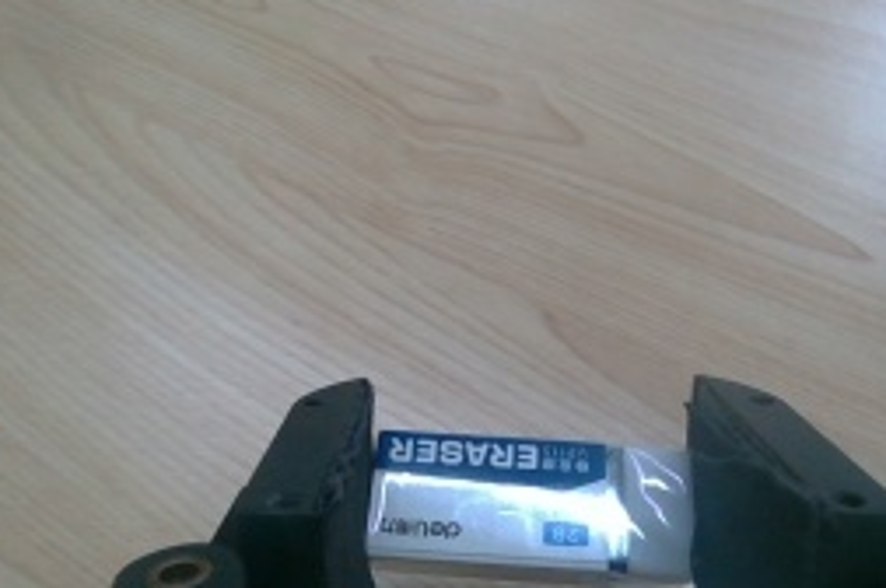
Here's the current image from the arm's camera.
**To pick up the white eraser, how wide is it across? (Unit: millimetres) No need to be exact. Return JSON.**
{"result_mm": 16}

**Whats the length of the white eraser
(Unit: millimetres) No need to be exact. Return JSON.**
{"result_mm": 37}

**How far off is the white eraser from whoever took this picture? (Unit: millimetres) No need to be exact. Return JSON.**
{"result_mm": 87}

